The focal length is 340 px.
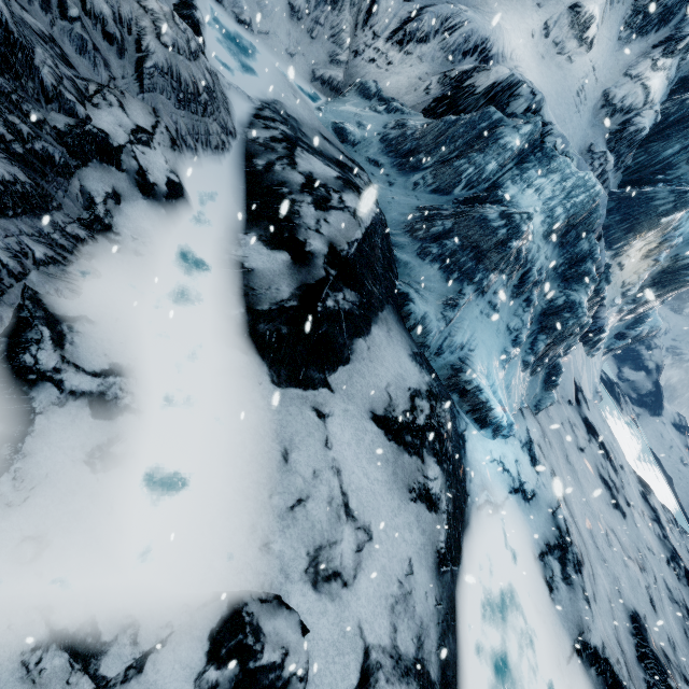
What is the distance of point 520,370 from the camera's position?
472 inches

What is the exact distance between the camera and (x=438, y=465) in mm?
6465

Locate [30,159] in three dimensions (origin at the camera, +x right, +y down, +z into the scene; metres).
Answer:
(-3.26, -1.92, 3.58)

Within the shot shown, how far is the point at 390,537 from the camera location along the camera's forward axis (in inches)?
203

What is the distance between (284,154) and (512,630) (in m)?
11.1

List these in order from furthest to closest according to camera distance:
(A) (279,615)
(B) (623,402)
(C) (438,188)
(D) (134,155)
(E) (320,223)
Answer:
(B) (623,402) → (C) (438,188) → (E) (320,223) → (D) (134,155) → (A) (279,615)

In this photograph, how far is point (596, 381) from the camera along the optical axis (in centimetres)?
2372

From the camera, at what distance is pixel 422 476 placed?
6.11 meters

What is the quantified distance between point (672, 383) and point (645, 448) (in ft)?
167

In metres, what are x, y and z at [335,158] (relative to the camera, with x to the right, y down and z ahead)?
(-0.25, -4.97, 9.23)

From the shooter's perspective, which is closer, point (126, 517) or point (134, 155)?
point (126, 517)

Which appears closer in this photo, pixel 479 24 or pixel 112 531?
pixel 112 531

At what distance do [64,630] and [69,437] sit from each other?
1.54 meters

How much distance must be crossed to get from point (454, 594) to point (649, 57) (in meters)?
29.1

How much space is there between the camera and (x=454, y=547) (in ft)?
21.1

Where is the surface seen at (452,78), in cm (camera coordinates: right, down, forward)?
(377, -929, 1202)

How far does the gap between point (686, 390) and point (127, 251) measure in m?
105

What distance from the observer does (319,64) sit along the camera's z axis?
1154 cm

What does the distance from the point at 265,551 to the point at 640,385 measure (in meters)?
59.0

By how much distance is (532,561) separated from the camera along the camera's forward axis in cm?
870

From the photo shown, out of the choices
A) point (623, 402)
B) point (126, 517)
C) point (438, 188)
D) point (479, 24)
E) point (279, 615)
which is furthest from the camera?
point (623, 402)

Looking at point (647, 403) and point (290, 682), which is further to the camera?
point (647, 403)

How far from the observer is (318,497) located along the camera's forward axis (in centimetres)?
468
